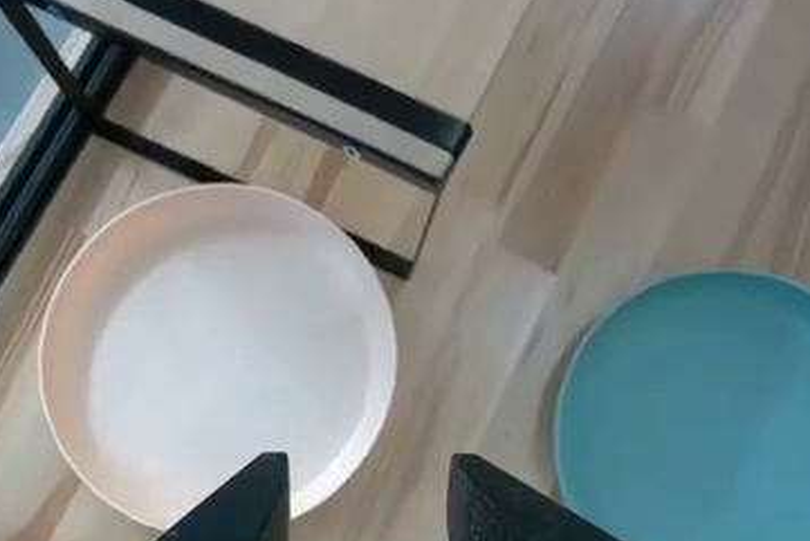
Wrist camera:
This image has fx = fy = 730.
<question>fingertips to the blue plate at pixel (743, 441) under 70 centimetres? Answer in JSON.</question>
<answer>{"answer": true}</answer>
